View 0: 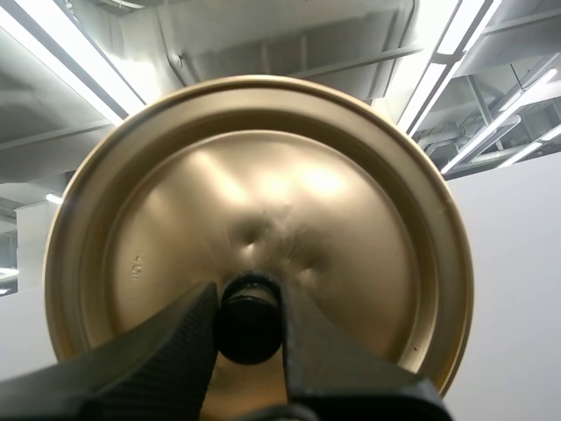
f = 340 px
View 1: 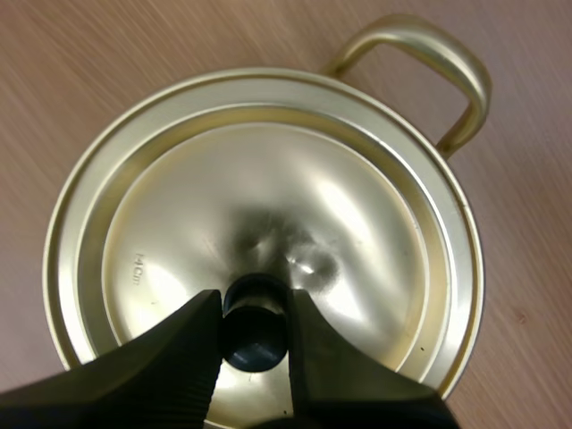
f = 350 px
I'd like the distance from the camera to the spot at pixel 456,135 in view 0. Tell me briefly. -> Maybe 435 centimetres.
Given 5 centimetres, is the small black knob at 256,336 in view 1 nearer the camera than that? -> No.
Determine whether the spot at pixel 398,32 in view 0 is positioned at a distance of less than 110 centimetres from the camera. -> No.
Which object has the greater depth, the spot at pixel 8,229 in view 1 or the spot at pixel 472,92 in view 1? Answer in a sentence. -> The spot at pixel 8,229 in view 1 is deeper.
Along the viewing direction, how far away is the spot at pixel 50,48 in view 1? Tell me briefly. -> Looks like 19 centimetres.
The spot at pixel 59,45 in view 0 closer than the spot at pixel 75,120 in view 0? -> Yes.
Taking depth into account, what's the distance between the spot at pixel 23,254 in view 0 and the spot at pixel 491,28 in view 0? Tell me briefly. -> Around 449 centimetres, point to point.
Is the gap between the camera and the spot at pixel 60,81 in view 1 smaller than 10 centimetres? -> No.
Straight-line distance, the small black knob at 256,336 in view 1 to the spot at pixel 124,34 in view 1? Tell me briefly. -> 18 centimetres
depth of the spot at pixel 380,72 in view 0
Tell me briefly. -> 237 centimetres.
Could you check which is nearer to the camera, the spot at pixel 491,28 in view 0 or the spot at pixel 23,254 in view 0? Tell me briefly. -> The spot at pixel 491,28 in view 0, it seems.
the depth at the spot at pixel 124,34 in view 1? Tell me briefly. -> 19 centimetres.
